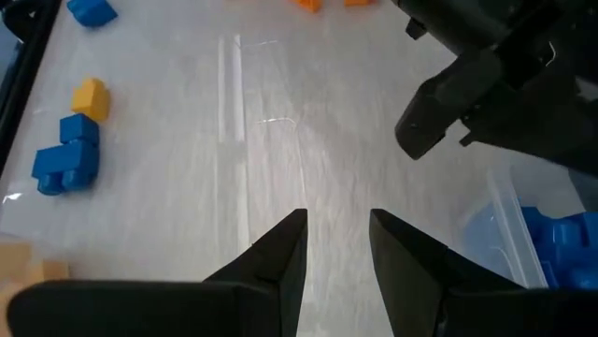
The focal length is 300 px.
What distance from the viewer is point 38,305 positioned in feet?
0.117

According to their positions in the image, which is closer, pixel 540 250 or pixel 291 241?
pixel 291 241

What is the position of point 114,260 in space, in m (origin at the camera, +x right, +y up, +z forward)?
(-0.221, -0.105, 0.353)

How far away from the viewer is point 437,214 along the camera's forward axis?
32.9cm

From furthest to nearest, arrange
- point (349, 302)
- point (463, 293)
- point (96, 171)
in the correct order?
1. point (96, 171)
2. point (349, 302)
3. point (463, 293)

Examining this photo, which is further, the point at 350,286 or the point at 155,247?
the point at 155,247

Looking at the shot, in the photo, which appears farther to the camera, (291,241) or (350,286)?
(350,286)

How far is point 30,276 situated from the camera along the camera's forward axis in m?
0.311

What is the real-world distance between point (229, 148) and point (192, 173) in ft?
0.187

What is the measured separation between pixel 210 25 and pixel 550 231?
1.677 ft

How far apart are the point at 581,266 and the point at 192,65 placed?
1.642 feet

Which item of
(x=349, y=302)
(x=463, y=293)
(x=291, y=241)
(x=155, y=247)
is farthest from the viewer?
(x=155, y=247)

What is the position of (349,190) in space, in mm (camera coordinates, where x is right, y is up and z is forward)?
(56, -22, 352)

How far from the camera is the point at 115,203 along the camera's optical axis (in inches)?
15.04

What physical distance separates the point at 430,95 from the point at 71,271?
0.425 meters

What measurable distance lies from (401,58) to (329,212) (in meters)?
0.240

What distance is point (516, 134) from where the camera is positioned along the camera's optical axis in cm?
14.9

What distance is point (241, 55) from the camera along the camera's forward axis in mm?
452

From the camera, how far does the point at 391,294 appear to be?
0.084 metres

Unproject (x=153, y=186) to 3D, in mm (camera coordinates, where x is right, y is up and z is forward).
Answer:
(-189, -20, 385)

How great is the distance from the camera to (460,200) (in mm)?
332

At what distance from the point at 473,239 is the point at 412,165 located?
10.1 cm

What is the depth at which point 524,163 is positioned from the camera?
0.340m
